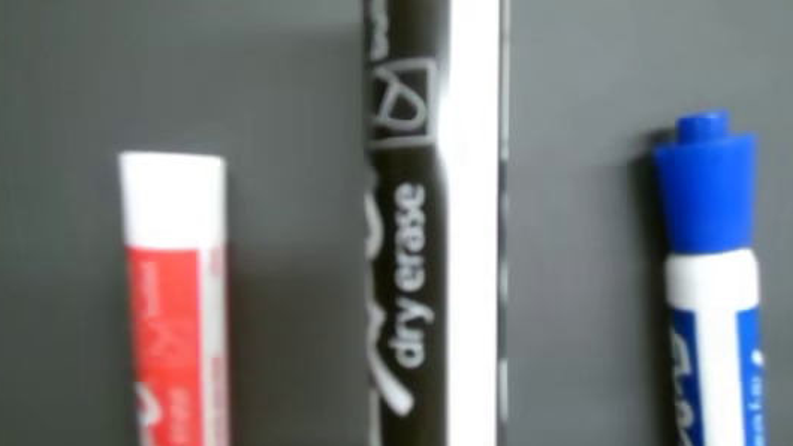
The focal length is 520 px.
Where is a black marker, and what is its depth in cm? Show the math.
Pixel: (436, 255)
Edges: (365, 238), (504, 237)
Size in pixels = √((504 - 365)² + (238 - 237)²) = 139 px
Physical size ≈ 1.7 cm
Depth = focal length · physical size / size in pixels = 520 · 1.7 / 139 = 6.4 cm
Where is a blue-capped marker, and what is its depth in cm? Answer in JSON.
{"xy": [718, 358], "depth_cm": 10.8}
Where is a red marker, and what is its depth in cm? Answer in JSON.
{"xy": [175, 374], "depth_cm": 10.5}
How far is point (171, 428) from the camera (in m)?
0.106
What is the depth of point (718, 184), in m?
0.101
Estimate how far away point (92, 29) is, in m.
0.111
